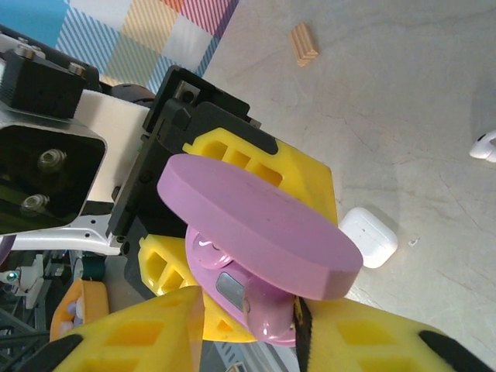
**Someone named the side of the lilac earbud located at <267, 305> that the white earbud located at <483, 149> is on and got it wrong. Which side did they name, right or left?**
left

**Tap the white earbud located at <483, 149> on its left side, camera view. Does the white earbud located at <483, 149> end up closer or farther, relative to the lilac earbud located at <267, 305>?**
farther

**Suppose you skip the lilac earbud located at <267, 305> except when it is nearer the camera than the white earbud located at <483, 149>. Do you skip the lilac earbud located at <267, 305>?**
no

